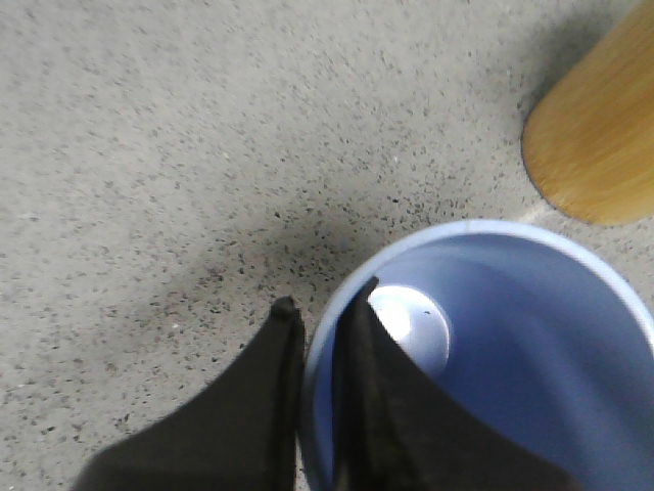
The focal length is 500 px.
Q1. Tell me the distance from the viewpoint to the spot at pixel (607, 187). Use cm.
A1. about 22.0 centimeters

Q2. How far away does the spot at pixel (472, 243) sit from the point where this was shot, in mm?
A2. about 134 millimeters

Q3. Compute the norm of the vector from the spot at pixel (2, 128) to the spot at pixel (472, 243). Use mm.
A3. about 248 millimeters

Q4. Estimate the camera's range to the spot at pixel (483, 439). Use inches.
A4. about 2.7 inches

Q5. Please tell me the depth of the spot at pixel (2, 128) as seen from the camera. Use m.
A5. about 0.260 meters

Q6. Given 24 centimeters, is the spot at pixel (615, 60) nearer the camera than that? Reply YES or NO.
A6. YES

